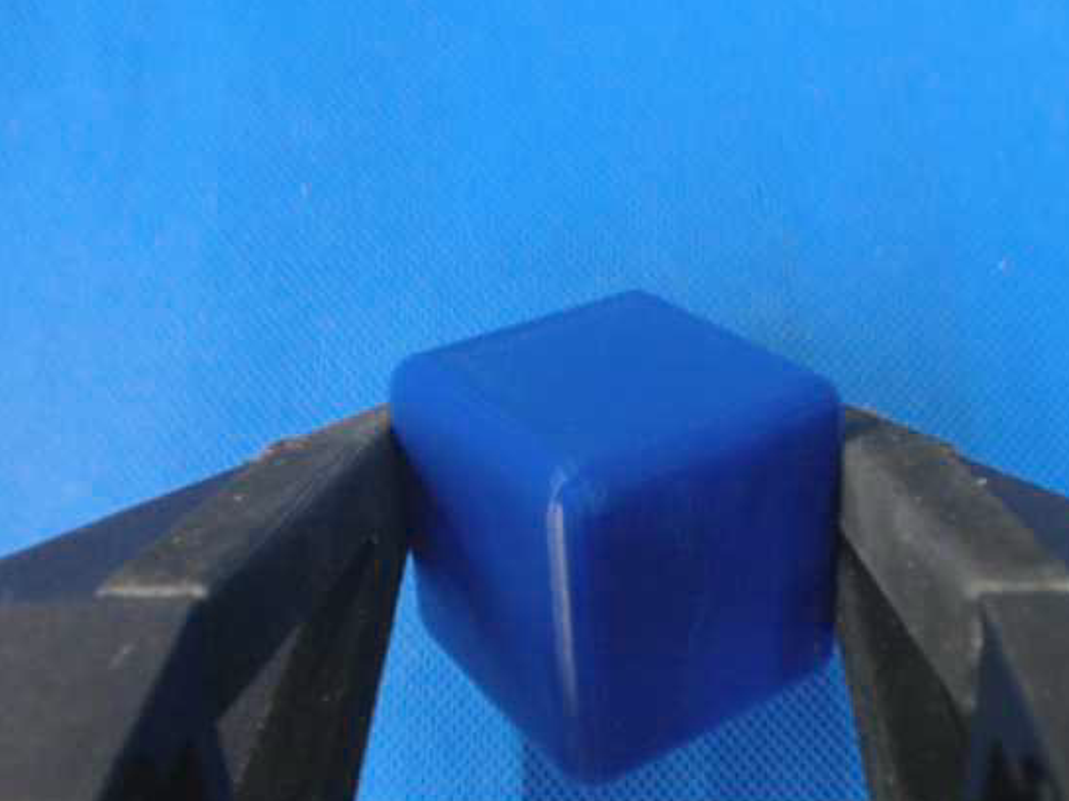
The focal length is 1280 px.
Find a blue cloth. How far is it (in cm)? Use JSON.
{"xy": [920, 144], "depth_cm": 19.2}
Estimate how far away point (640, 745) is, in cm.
12.7
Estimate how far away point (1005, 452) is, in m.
0.178
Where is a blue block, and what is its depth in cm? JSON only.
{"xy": [622, 468], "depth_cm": 11.7}
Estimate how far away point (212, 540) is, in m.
0.103
